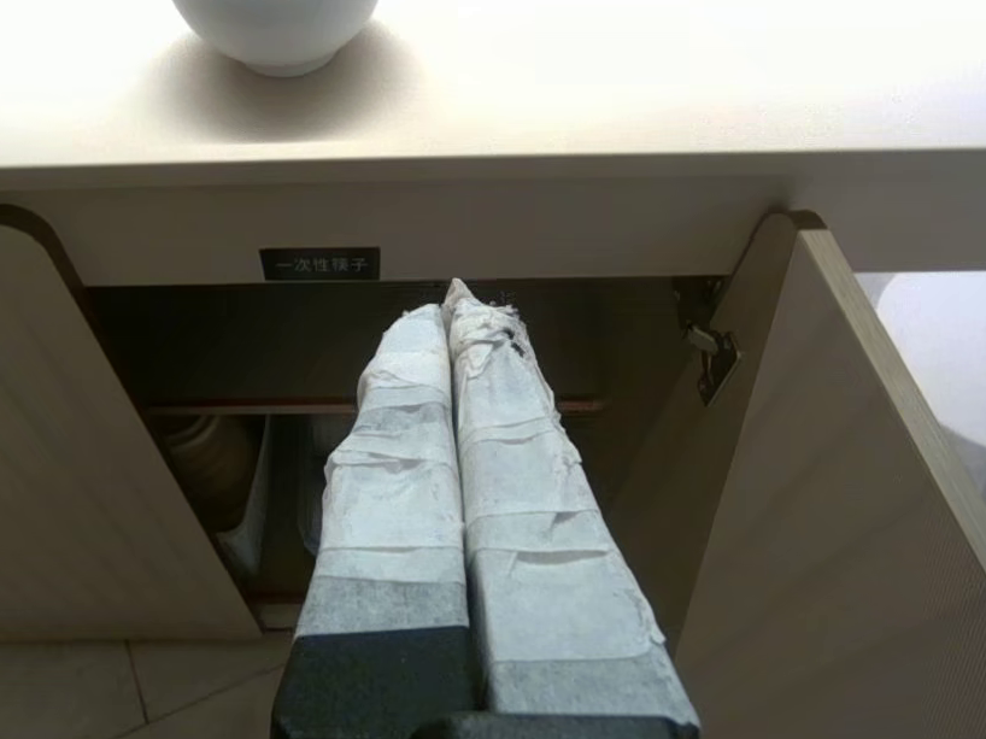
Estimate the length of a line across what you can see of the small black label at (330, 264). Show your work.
Actual span ≈ 6.3 cm
Edges: (262, 264), (380, 264)
Span in the image = 380 − 262 = 118 px
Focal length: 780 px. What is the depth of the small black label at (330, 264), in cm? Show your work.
Depth = focal length × actual span / span in the image = 780 × 6.3 / 118 = 41.6 cm
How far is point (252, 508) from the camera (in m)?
1.041
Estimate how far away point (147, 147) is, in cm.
34.7
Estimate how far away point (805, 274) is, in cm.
36.1
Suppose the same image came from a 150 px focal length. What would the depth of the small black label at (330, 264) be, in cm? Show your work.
Depth = focal length × actual span / span in the image = 150 × 6.3 / 118 = 8.0 cm
